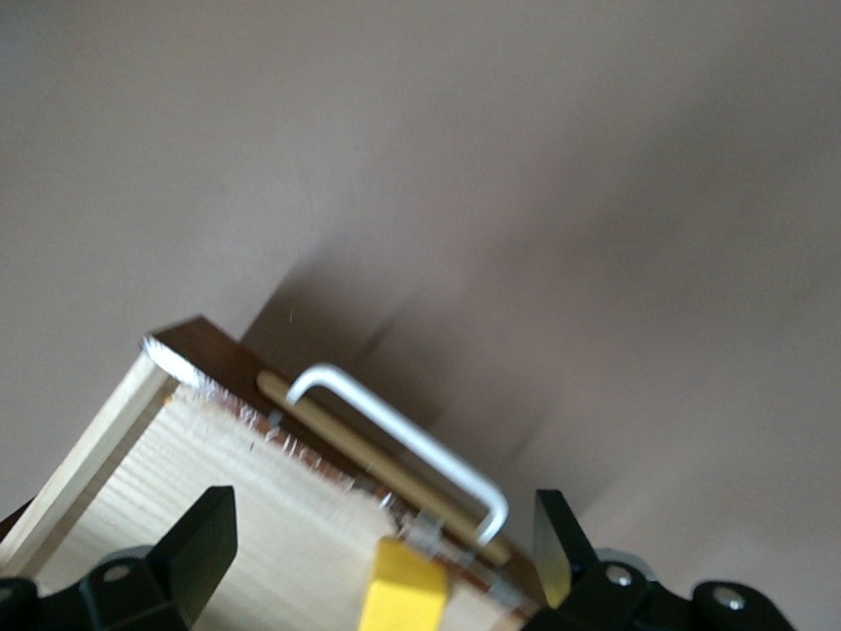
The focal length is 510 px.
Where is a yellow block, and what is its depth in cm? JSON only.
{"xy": [408, 585], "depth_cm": 35.4}
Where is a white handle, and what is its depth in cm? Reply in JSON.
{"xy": [325, 375], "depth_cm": 31.2}
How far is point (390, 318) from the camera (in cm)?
44.9
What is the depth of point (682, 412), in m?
0.464
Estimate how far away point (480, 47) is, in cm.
39.8
